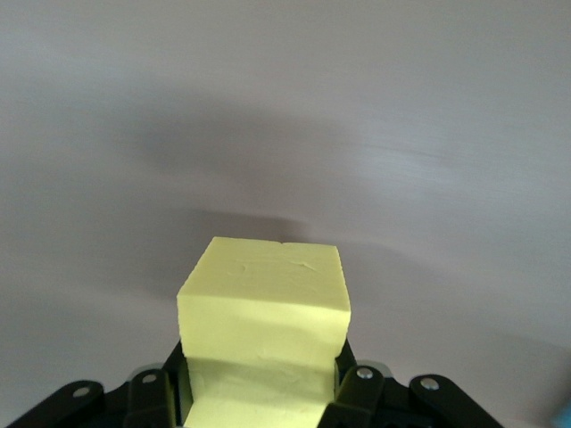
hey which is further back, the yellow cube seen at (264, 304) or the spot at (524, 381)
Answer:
spot at (524, 381)
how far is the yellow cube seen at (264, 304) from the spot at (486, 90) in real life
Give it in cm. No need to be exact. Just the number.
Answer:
18
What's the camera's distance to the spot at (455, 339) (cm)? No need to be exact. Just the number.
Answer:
23
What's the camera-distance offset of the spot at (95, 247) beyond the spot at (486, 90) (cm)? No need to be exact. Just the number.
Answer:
3
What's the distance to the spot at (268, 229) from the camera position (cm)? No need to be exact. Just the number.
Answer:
23
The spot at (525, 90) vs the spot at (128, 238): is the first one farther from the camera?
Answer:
no
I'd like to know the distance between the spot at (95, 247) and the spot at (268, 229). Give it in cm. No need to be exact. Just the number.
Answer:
12
